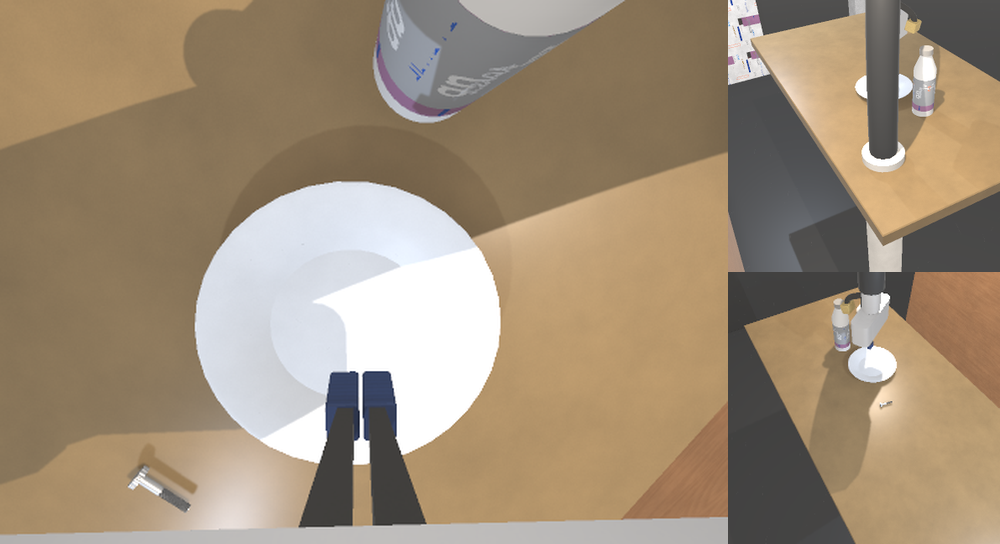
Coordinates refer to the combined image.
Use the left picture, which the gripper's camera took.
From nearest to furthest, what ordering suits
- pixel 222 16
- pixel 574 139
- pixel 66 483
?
pixel 222 16
pixel 574 139
pixel 66 483

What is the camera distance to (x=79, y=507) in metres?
0.208

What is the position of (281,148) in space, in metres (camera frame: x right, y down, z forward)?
(-0.040, -0.060, 0.167)

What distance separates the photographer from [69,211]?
0.169 metres

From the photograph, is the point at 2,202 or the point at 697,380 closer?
the point at 2,202

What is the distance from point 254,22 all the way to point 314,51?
0.028 meters

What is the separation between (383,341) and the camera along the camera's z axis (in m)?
0.189

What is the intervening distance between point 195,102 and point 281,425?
6.58 inches

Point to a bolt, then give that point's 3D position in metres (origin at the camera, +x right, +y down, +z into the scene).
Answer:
[158,489], at (-0.118, 0.125, 0.199)

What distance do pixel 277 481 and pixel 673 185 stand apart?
0.278 metres

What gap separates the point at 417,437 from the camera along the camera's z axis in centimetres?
19.1

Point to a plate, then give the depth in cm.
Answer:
(346, 312), 18.4 cm

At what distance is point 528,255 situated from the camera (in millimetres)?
187

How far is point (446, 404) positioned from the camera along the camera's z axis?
0.189 metres

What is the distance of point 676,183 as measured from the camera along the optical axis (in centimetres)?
18.2

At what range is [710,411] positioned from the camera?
0.714ft

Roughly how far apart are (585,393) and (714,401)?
8.5 cm

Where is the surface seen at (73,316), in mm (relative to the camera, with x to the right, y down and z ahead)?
(-151, 23, 181)
